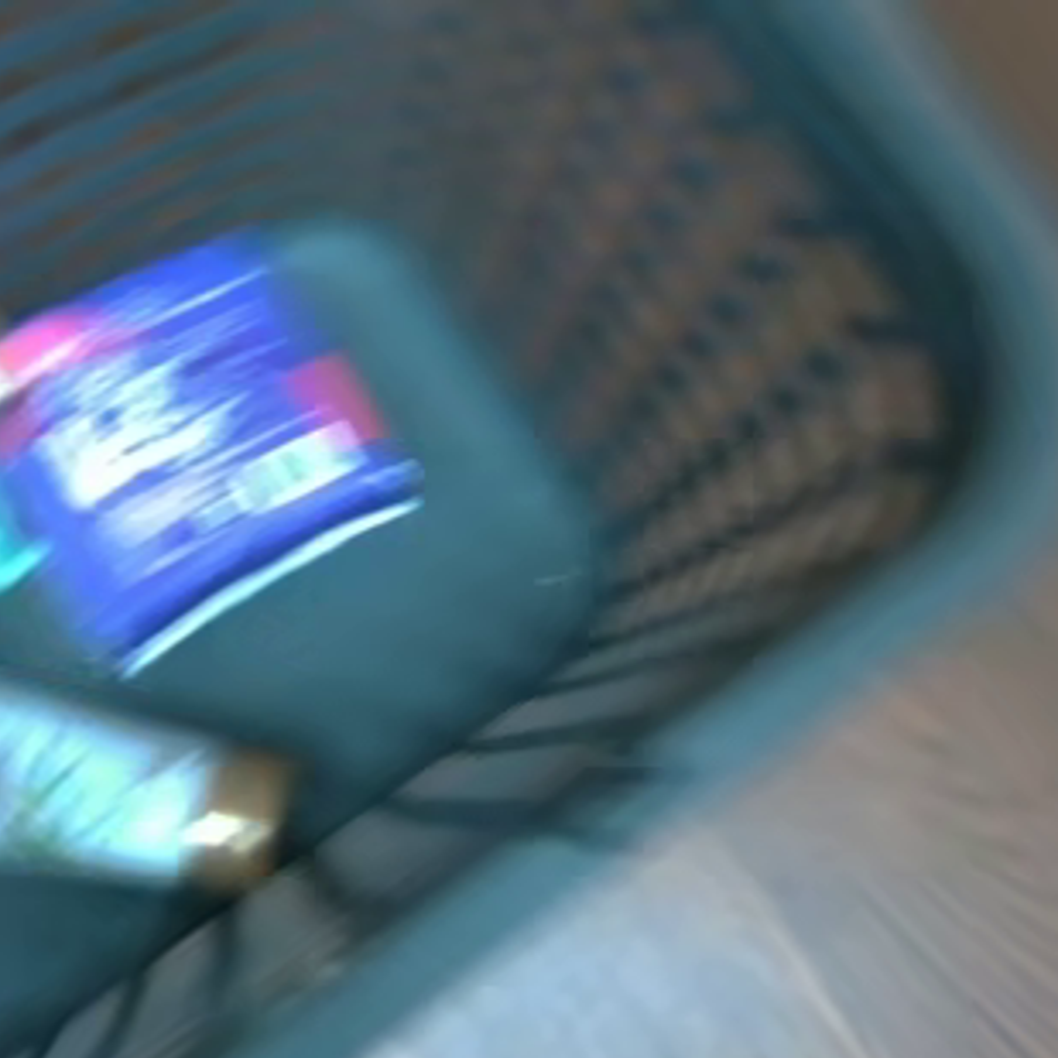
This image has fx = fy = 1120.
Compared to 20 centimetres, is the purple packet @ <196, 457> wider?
Nope
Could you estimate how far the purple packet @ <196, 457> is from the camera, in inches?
About 16.0 inches
